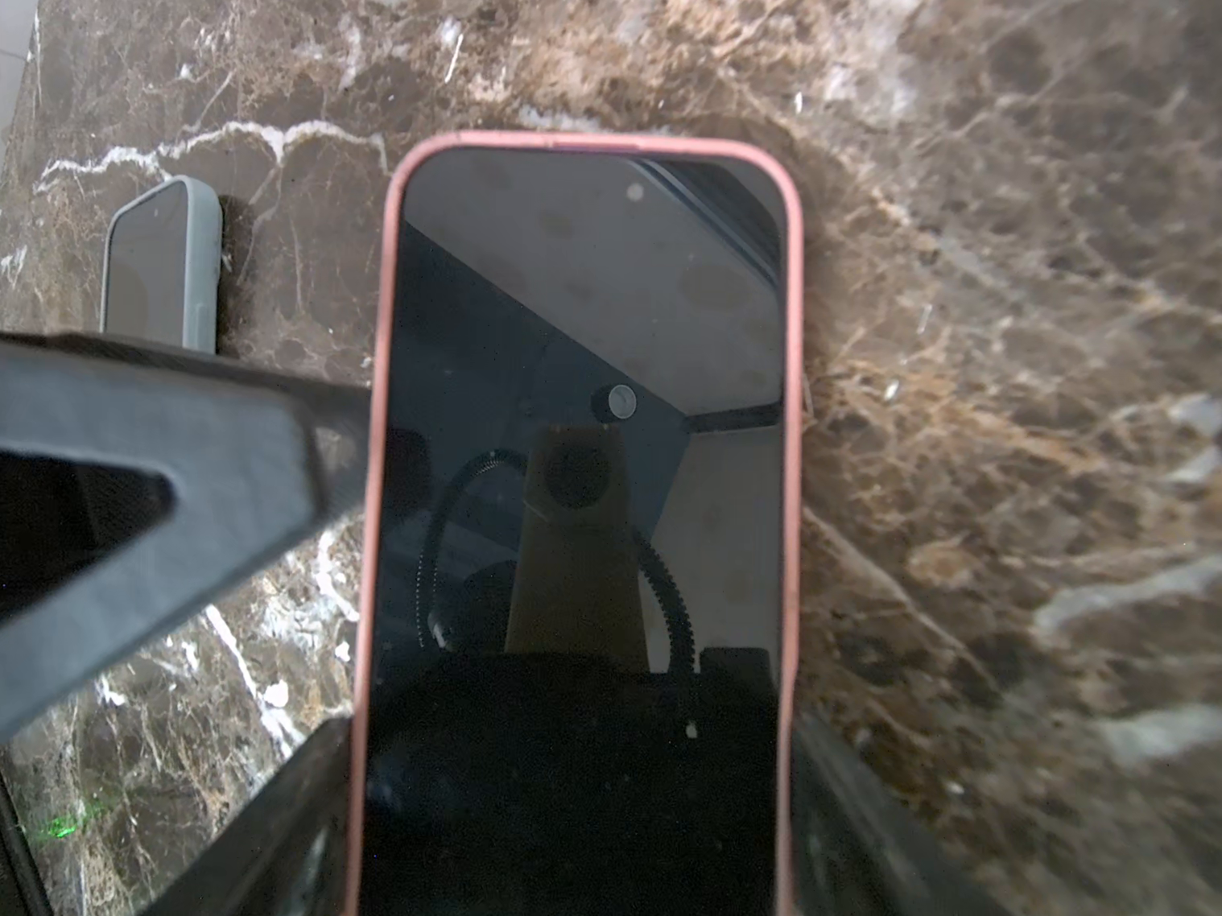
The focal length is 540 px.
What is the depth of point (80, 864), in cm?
23.5
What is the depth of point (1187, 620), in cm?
7.4
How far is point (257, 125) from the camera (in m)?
0.202
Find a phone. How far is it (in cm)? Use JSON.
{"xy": [578, 426], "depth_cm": 9.8}
